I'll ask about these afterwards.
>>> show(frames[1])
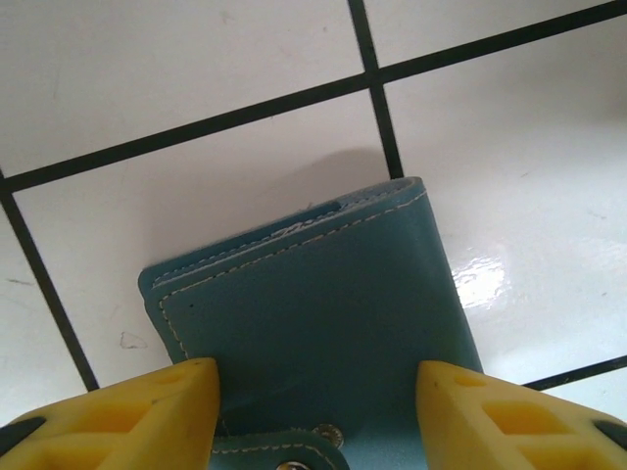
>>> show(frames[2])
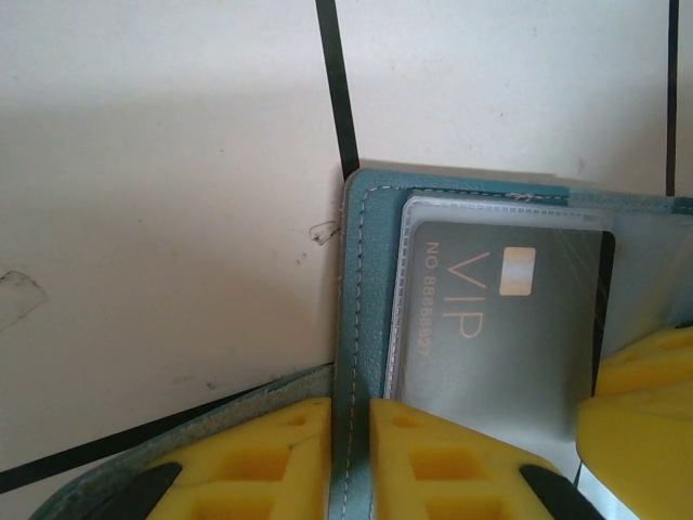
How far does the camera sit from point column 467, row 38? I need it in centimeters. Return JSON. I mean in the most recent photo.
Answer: {"answer_cm": 9.3}
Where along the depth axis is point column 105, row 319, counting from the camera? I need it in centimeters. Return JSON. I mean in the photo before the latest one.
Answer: {"answer_cm": 10.8}
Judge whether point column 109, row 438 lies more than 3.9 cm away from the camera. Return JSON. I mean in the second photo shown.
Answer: {"answer": true}
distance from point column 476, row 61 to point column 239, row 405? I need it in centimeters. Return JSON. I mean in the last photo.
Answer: {"answer_cm": 8.9}
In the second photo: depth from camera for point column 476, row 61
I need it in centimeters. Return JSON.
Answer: {"answer_cm": 9.4}
